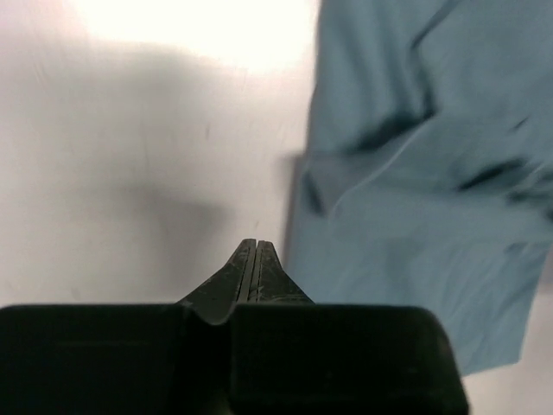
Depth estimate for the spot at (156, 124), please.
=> Approximately 16.9cm
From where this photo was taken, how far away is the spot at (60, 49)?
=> Approximately 14.6cm
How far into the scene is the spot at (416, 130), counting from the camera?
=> Approximately 18.8cm
